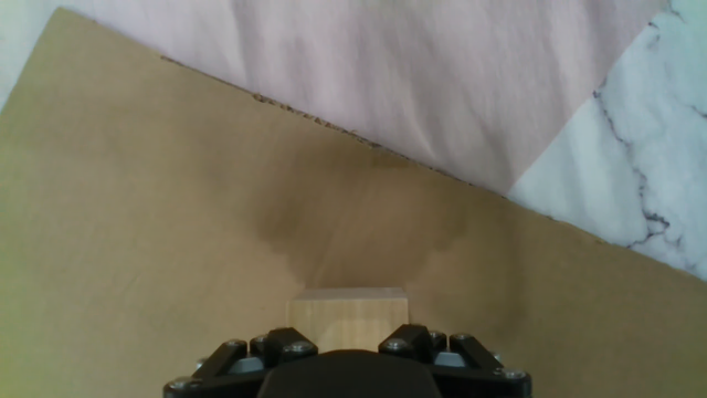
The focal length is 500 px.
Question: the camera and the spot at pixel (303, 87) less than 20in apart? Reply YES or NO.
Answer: YES

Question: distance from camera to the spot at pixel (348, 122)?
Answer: around 12.6in

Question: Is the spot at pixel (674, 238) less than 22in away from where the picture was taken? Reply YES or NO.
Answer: YES

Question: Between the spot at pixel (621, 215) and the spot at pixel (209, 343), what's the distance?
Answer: around 10.6in

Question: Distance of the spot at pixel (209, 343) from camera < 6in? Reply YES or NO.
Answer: NO

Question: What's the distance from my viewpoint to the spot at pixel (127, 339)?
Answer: around 12.2in

